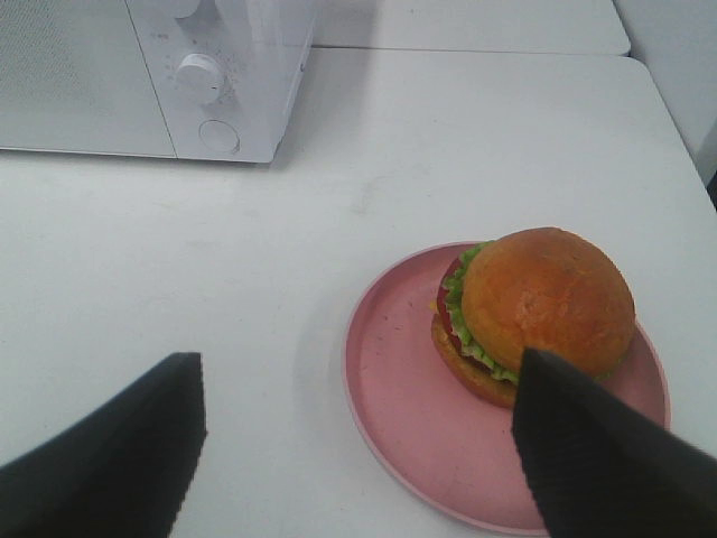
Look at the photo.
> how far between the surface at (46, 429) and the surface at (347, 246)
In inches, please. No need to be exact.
10
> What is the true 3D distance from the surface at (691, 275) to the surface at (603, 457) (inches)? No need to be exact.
17
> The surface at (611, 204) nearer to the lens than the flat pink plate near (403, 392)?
No.
